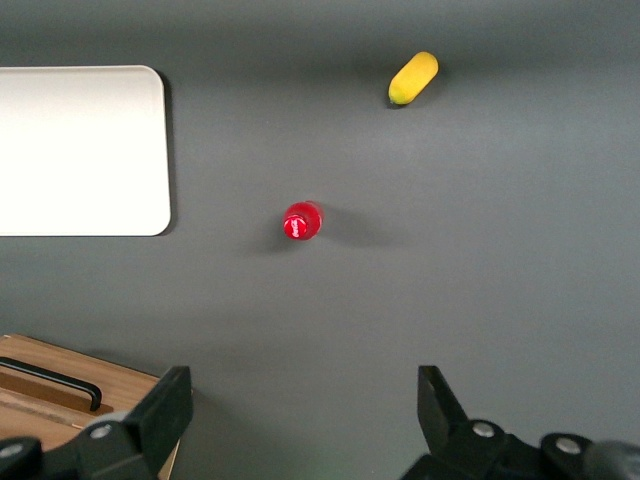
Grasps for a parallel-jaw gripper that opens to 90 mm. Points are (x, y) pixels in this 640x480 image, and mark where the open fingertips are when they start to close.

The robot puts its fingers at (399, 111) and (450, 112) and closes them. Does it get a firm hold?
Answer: No

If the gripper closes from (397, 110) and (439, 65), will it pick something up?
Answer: Yes

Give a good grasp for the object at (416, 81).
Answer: [[396, 66], [425, 96]]

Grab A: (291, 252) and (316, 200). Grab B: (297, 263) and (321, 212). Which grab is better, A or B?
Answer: A

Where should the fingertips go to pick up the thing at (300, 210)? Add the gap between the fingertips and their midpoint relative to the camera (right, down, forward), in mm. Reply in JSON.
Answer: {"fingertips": [[300, 254], [302, 196]], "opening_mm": 73, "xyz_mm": [-29, -18, 475]}

